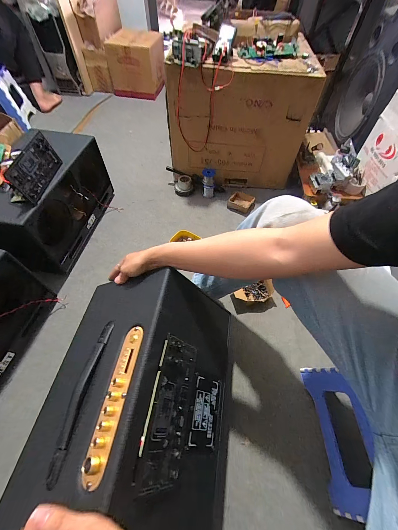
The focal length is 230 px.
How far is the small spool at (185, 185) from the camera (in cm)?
115.6
